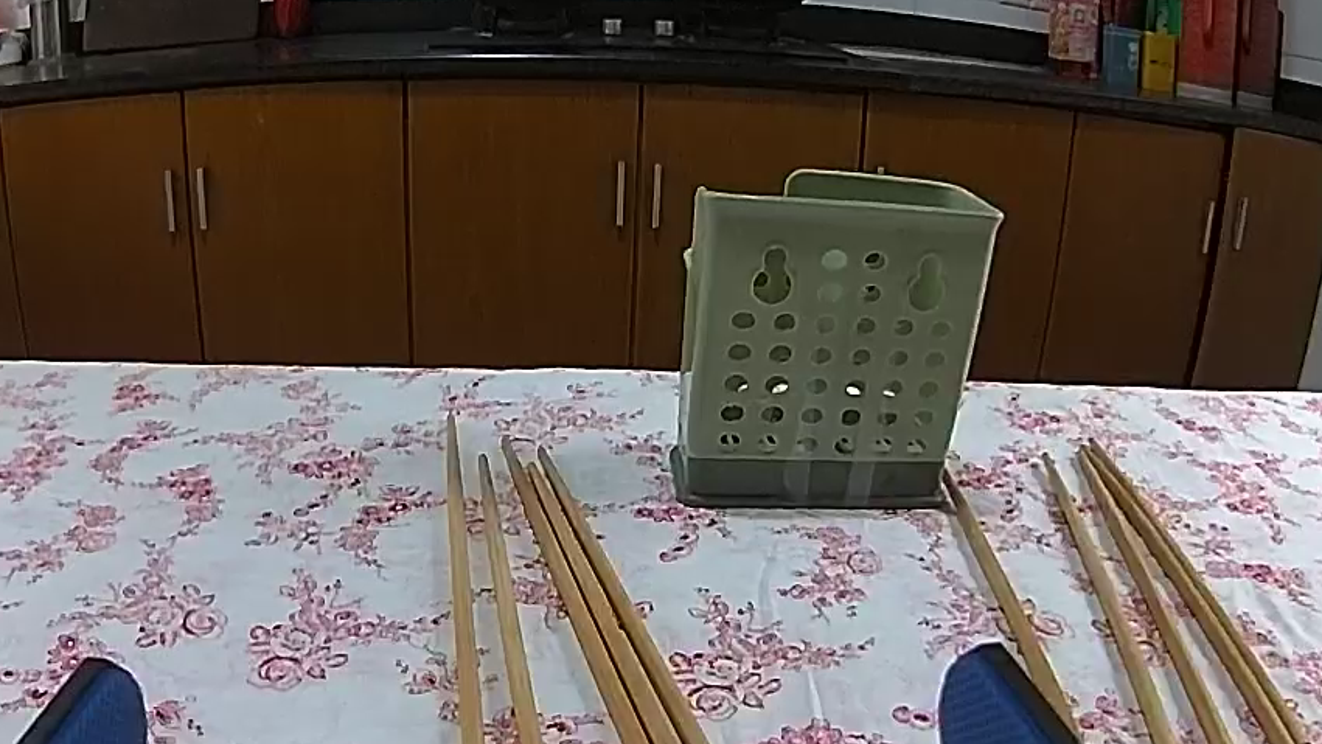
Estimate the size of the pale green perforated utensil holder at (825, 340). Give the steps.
Actual size: about 15.9 cm
Edges: (822, 508), (848, 172)
Size in pixels = sqrt((848 - 822)^2 + (508 - 172)^2) = 337 px
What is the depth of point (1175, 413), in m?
0.544
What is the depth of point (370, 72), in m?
1.480
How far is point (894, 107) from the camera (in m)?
1.503
